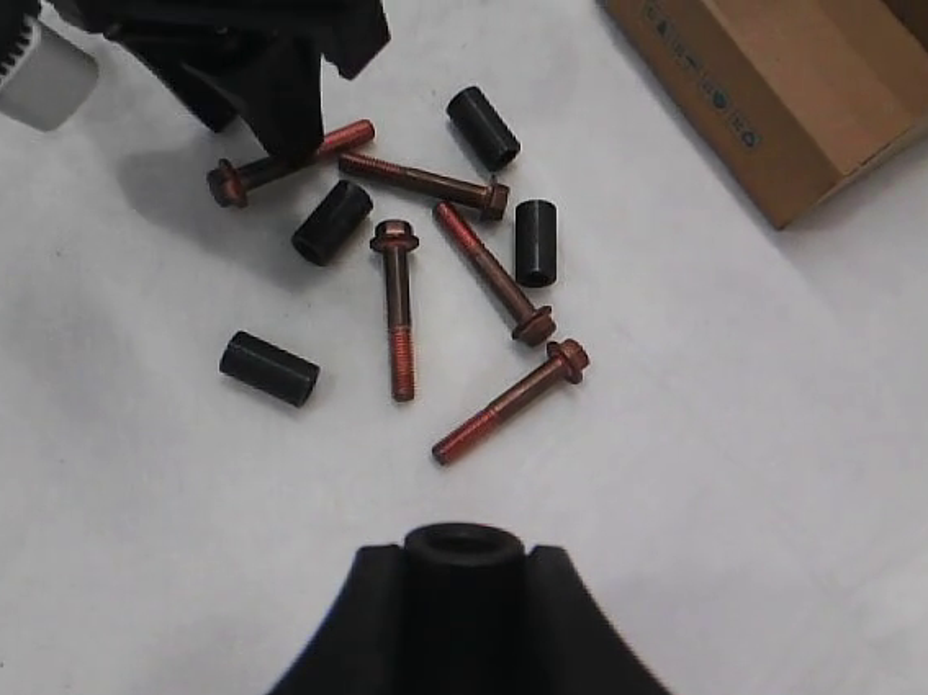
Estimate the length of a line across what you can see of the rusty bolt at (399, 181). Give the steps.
True span ≈ 7.3 cm
Endpoints: (340, 169), (506, 203)
Span in the image = √((506 - 340)² + (203 - 169)²) = 169 px
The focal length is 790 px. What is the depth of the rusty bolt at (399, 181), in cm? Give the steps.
Distance = focal length · true span / span in the image = 790 · 7.3 / 169 = 34.1 cm
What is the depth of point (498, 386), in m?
0.331
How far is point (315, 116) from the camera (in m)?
0.301
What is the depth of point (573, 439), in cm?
32.9
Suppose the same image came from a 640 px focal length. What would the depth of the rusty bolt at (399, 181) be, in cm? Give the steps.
Distance = focal length · true span / span in the image = 640 · 7.3 / 169 = 27.6 cm
